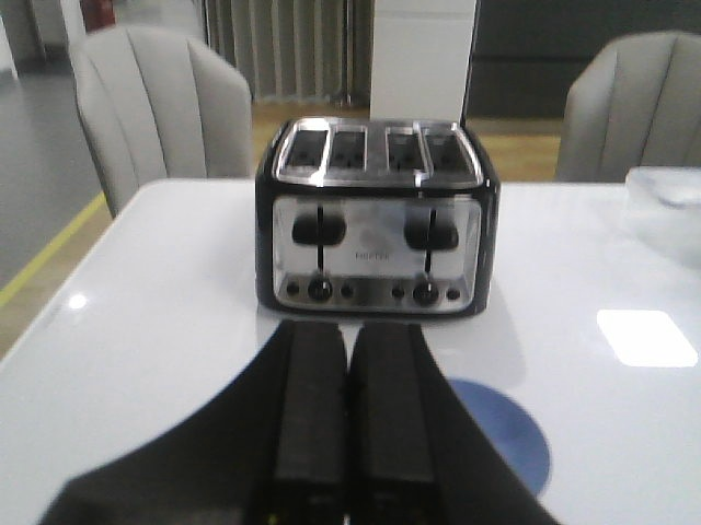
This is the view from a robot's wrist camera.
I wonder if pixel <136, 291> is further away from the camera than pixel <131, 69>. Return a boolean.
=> False
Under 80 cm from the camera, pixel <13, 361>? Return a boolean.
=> True
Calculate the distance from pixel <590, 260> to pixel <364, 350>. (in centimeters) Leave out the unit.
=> 71.5
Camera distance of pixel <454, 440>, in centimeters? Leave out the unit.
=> 7.8
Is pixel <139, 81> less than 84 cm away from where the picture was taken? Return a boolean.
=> False
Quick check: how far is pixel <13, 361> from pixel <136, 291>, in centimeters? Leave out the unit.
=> 14.8
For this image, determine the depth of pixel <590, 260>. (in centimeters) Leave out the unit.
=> 74.0
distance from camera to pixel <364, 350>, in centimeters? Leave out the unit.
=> 10.3
